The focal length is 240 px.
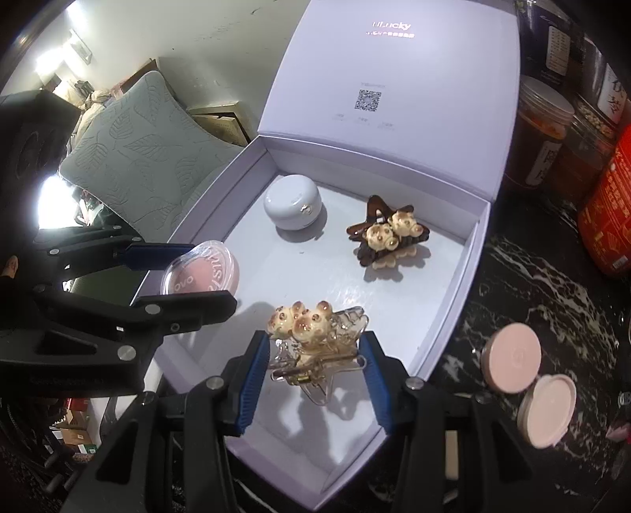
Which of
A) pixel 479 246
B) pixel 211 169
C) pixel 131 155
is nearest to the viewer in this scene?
pixel 479 246

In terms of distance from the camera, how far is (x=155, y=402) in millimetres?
61

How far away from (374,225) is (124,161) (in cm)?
76.5

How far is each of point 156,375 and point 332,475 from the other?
7.92 inches

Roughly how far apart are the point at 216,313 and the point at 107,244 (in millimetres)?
88

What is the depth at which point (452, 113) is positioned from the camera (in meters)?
0.12

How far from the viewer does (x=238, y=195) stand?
0.23 metres

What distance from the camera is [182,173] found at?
25.25 inches

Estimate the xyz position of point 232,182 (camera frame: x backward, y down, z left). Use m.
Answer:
(-0.222, -0.091, 0.081)

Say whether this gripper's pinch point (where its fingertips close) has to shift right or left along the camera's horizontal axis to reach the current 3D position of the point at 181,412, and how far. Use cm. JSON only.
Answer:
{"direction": "left", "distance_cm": 4.6}

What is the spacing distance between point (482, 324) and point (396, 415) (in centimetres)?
13.8

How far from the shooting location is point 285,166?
0.25 meters

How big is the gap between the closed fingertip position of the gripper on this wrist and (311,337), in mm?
30

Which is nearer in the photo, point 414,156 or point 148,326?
point 148,326

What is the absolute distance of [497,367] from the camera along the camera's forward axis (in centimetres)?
12.0

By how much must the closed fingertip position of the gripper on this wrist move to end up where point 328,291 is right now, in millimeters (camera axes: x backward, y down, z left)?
(-65, -22, -11)

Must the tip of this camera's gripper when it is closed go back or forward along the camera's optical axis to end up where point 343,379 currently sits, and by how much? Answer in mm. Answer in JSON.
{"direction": "forward", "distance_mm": 36}

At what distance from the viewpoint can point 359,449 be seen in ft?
0.40

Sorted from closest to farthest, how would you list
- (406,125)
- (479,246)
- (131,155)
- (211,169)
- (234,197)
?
(479,246)
(406,125)
(234,197)
(131,155)
(211,169)

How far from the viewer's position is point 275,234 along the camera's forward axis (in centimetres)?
22.9

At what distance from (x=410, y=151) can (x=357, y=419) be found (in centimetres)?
19.7

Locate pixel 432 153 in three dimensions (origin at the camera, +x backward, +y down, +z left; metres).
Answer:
(-0.139, -0.084, -0.083)

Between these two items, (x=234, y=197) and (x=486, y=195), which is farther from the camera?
(x=234, y=197)

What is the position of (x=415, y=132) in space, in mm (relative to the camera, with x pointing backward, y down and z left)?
(-141, -100, -73)

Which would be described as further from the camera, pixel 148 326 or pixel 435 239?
pixel 435 239

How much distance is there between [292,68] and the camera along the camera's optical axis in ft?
0.58

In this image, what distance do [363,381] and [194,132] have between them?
0.83 meters
